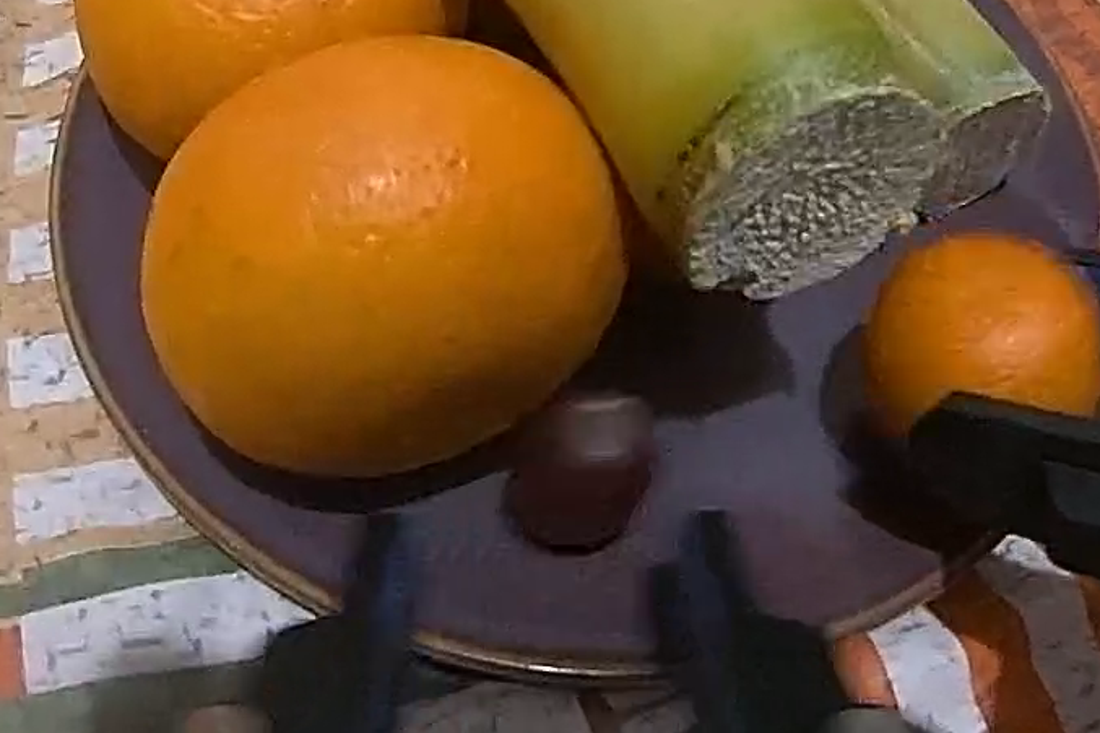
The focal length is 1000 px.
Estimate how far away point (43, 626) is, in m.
0.120
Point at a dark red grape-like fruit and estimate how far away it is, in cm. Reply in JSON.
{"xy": [584, 467], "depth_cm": 12.7}
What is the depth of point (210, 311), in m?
0.108
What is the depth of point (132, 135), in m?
0.153
